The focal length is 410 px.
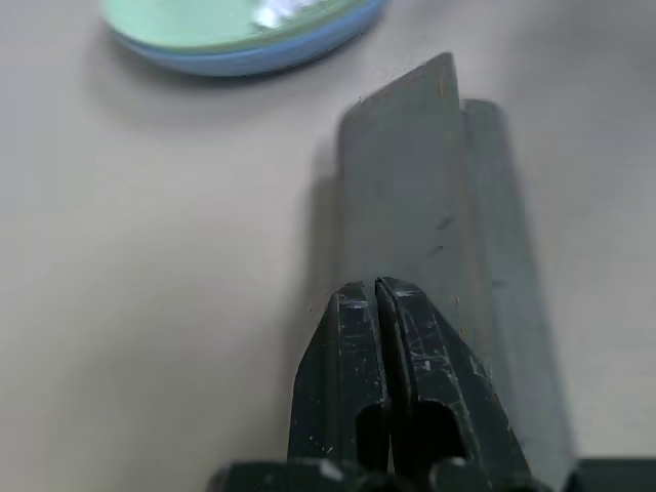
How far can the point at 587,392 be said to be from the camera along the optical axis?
0.13 meters

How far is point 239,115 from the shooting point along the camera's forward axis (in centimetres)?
20.5

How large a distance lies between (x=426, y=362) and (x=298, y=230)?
11.1 cm

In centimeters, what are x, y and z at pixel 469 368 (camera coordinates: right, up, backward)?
(2.4, -2.0, -6.7)

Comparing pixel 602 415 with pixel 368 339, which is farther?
pixel 602 415

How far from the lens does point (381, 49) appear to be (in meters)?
0.21

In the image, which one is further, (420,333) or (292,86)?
(292,86)

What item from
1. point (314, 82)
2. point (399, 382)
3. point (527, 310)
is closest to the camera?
point (399, 382)

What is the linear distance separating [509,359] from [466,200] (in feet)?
0.14

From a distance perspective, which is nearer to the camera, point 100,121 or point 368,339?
point 368,339

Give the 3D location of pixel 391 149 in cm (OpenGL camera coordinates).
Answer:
(2.0, 3.2, -13.0)

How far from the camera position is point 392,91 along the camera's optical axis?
0.14 meters

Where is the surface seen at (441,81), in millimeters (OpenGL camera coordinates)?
(37, 55, -130)

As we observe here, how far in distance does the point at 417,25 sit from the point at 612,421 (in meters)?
0.20

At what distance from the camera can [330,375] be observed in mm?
66

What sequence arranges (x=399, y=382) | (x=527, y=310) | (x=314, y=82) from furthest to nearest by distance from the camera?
1. (x=314, y=82)
2. (x=527, y=310)
3. (x=399, y=382)

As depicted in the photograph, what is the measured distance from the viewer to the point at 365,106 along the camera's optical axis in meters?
0.14

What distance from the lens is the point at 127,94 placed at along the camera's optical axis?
0.756ft

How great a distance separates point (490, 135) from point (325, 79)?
0.348 feet

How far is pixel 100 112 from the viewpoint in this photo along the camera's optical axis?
22.8 centimetres

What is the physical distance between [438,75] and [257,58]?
4.34 inches

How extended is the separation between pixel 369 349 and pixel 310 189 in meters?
0.12

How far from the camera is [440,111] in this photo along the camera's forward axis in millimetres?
127
